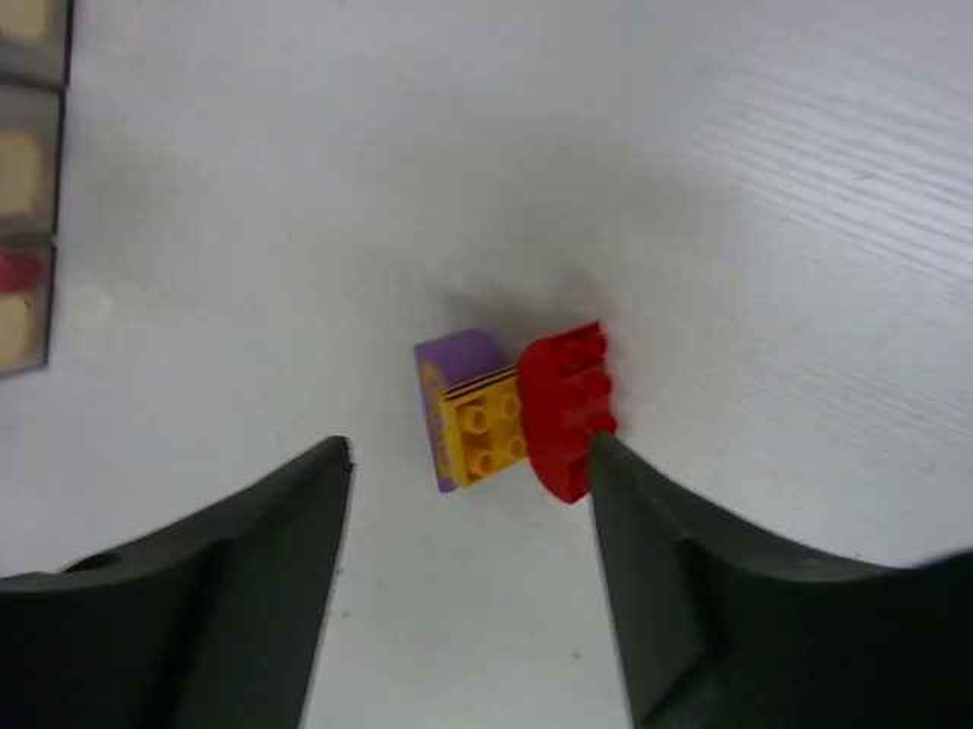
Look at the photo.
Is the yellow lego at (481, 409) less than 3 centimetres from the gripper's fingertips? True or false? False
